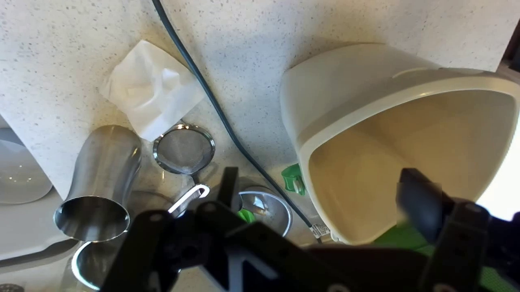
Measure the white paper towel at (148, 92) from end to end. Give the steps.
Physical span ~ 10.6 cm
Edge pixels: (126, 114), (179, 62)
Apparent span = sqrt((179 - 126)**2 + (114 - 62)**2) = 74 px
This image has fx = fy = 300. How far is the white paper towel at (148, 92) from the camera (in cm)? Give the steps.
Distance from the camera = focal length * physical span / apparent span = 300 * 10.6 / 74 = 43.0 cm
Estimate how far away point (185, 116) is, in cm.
48.1
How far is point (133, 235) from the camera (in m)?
0.10
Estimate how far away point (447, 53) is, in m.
0.53
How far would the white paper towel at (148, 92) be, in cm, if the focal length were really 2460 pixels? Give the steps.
Distance from the camera = focal length * physical span / apparent span = 2460 * 10.6 / 74 = 352.4 cm
